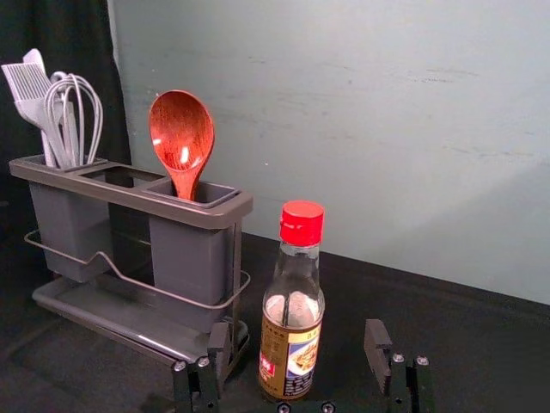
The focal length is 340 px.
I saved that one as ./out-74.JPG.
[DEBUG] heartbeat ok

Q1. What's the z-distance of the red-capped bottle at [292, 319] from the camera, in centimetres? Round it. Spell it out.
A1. twenty-four centimetres

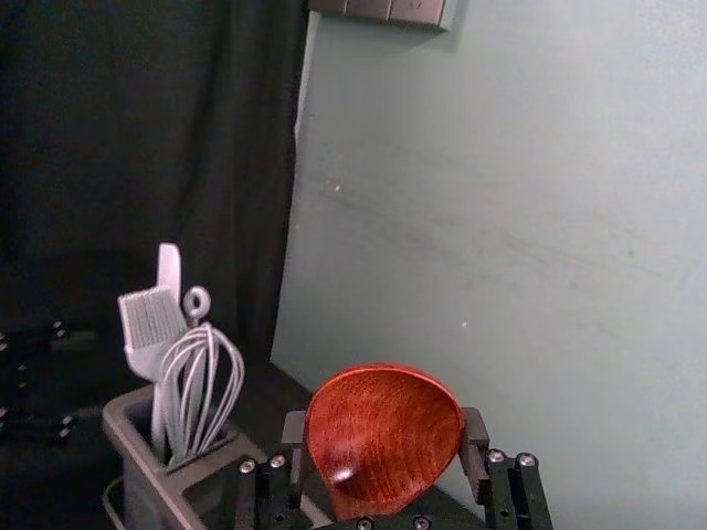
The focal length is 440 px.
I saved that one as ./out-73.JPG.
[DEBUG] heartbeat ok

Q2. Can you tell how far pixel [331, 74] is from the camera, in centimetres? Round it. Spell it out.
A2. eighty-one centimetres

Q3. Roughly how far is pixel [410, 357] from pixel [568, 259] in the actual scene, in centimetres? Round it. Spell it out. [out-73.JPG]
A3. thirty-four centimetres

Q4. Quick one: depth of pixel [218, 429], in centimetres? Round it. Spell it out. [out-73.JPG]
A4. twenty-six centimetres

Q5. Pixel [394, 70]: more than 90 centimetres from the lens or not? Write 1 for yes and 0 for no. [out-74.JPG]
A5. 0

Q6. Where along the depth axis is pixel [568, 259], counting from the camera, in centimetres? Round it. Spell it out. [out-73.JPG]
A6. sixty-three centimetres

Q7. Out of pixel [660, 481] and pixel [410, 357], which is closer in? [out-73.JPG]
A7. pixel [660, 481]

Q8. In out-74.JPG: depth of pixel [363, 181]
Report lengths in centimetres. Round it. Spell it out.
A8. seventy-nine centimetres

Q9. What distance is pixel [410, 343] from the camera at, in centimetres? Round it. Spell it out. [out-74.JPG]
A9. thirty-six centimetres

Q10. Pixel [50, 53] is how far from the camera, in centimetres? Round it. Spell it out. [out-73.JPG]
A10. sixty-two centimetres

